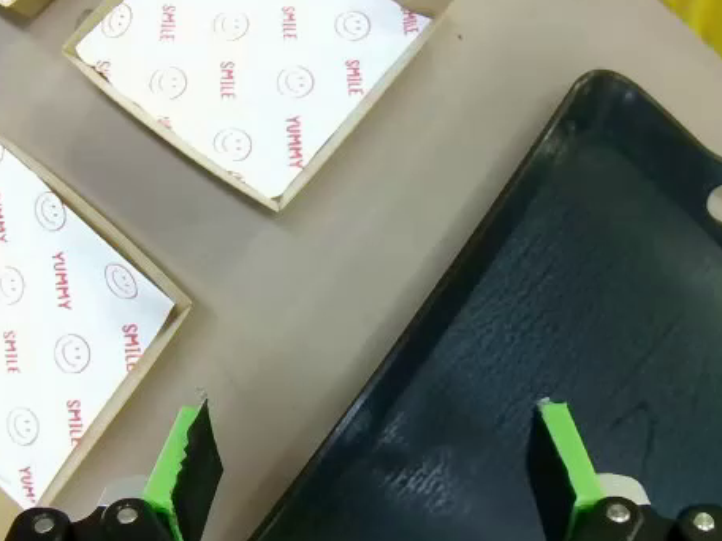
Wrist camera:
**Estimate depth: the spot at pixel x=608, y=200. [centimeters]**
27.6 cm.

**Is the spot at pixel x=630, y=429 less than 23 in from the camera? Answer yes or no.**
Yes.

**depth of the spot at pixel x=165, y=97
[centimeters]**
Roughly 25.4 cm.

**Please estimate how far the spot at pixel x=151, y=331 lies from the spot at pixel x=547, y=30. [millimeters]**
Just about 259 mm.

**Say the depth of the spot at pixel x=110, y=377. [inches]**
The depth is 9.3 in.

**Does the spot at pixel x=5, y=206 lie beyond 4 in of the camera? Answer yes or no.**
Yes.

